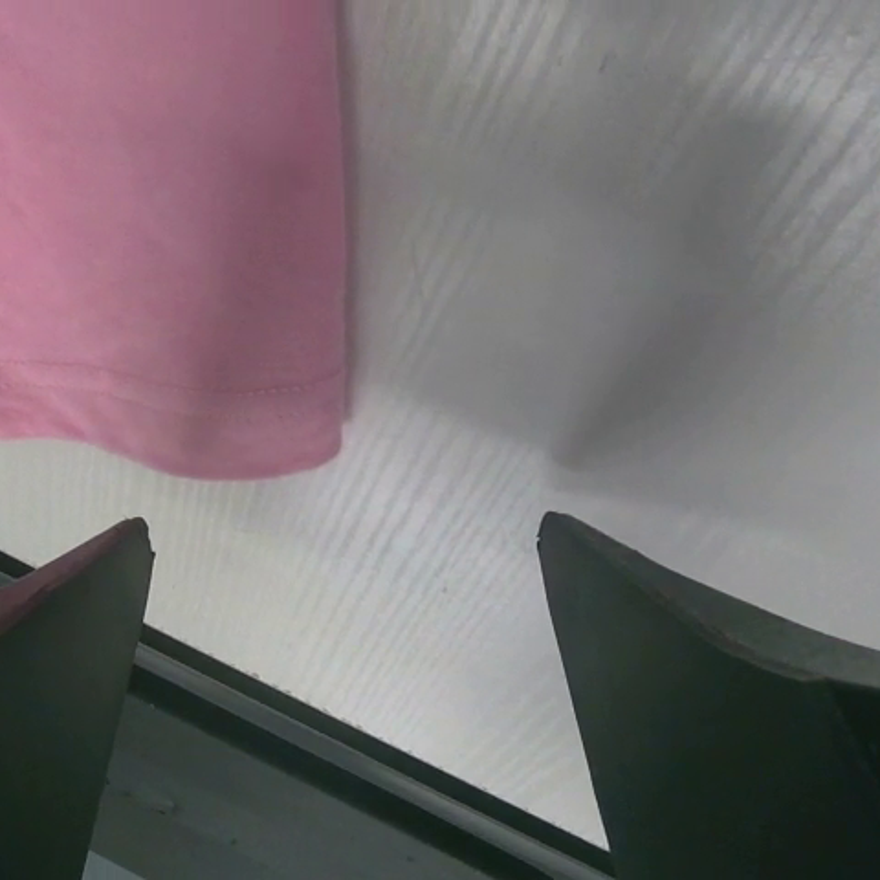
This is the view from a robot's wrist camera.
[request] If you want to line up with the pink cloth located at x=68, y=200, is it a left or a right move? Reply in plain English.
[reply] With respect to the fingers, the pink cloth is located on the left.
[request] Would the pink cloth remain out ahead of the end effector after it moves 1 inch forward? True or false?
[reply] True.
